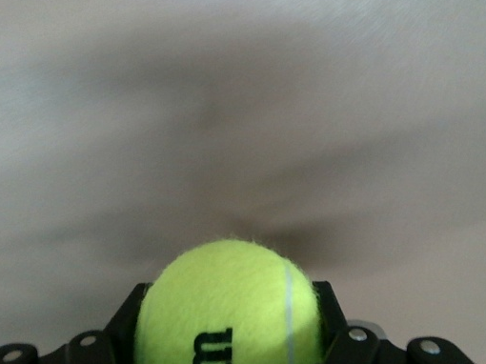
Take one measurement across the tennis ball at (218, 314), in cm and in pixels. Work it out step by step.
Physical size ≈ 5.9 cm
Edge pixels: (139, 314), (317, 314)
Apparent size = 317 - 139 = 178 px
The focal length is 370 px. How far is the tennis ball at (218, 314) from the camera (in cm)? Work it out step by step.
Distance from the camera = focal length * physical size / apparent size = 370 * 5.9 / 178 = 12.3 cm
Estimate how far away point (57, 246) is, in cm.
19.3
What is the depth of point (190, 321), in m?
0.113
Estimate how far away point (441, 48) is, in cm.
15.5
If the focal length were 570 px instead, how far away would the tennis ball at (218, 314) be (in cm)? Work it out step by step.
Distance from the camera = focal length * physical size / apparent size = 570 * 5.9 / 178 = 18.9 cm
